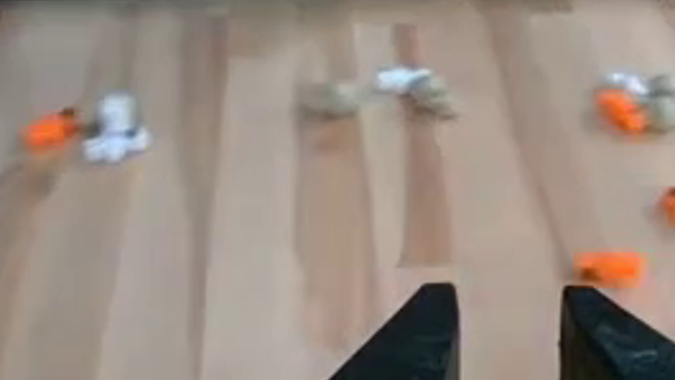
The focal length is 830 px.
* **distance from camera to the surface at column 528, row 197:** 47cm.
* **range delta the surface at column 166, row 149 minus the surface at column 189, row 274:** 7cm.
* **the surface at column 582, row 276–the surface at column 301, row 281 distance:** 15cm.
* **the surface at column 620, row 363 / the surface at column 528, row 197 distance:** 40cm.
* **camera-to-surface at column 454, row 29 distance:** 60cm.
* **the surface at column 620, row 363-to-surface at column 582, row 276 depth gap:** 34cm.
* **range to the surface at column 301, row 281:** 43cm.
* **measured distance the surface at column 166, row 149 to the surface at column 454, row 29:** 23cm.
